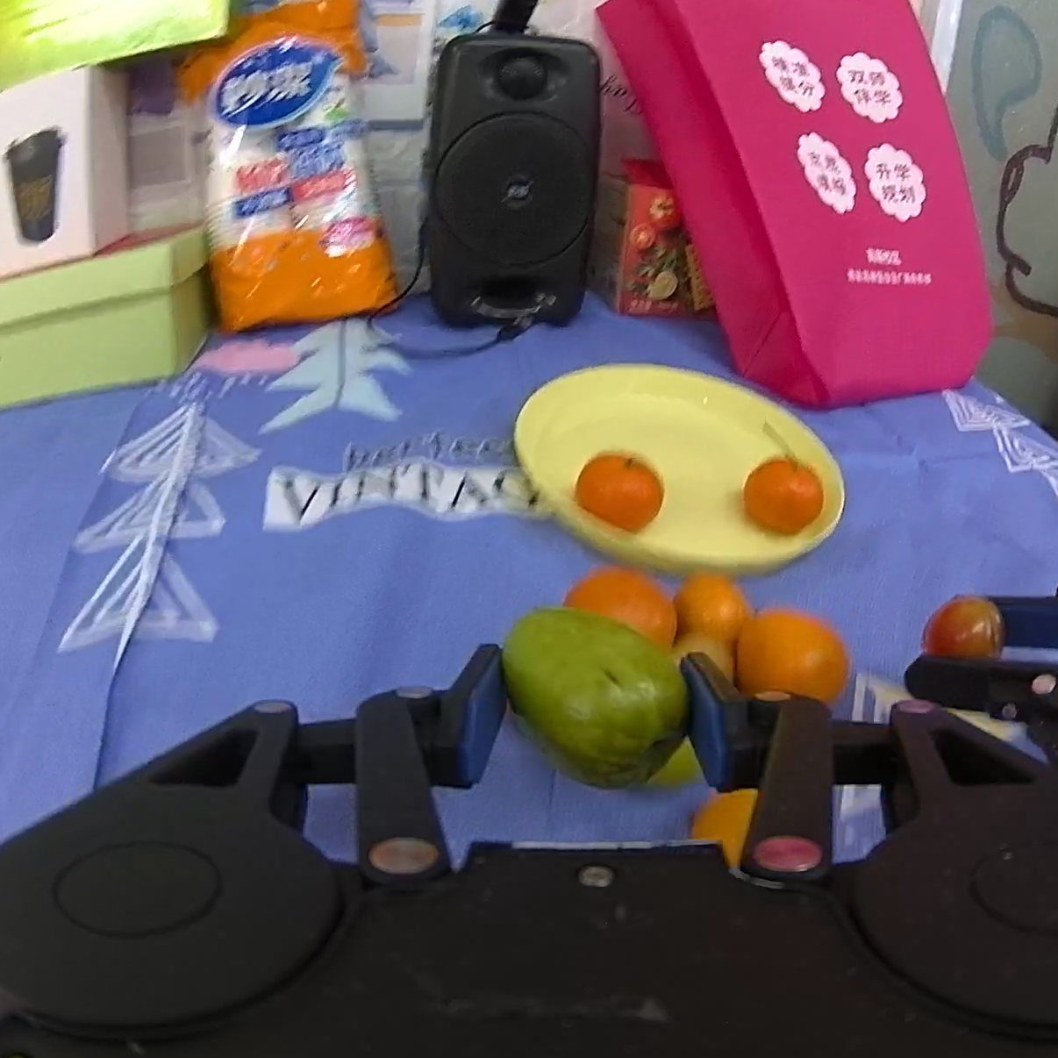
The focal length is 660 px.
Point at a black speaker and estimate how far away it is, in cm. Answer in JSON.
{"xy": [517, 126], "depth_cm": 40.6}
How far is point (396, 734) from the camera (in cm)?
8.8
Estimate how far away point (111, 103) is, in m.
0.326
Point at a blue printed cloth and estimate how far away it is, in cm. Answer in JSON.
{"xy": [307, 518], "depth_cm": 28.9}
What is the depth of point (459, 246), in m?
0.446
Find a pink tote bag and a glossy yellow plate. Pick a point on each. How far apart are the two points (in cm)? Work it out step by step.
Pink tote bag: pixel (789, 95), depth: about 44.4 cm
Glossy yellow plate: pixel (702, 432), depth: about 40.5 cm
Gap in the image plane: about 30.7 cm
Depth gap = 44.4 - 40.5 = 3.9 cm
Total distance = sqrt(gap in the image plane^2 + depth gap^2) = sqrt(30.7^2 + 3.9^2) = 30.9 cm
